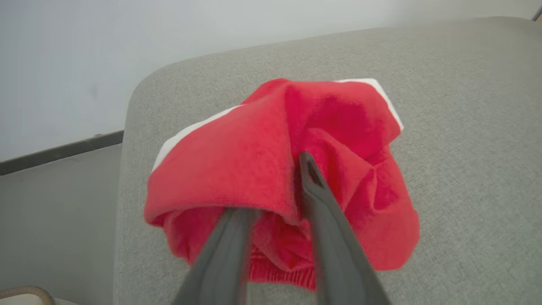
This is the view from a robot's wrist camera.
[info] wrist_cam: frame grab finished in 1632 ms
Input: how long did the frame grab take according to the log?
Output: 1632 ms
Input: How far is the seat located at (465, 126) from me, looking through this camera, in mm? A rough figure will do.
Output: 213
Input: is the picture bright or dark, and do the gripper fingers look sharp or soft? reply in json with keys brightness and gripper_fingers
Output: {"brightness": "bright", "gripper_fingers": "soft"}
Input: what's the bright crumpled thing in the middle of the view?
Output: it's a bunched-up piece of red fabric with some white trim, probably a garment.
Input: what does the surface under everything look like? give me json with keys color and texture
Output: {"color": "grey", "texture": "woven fabric"}
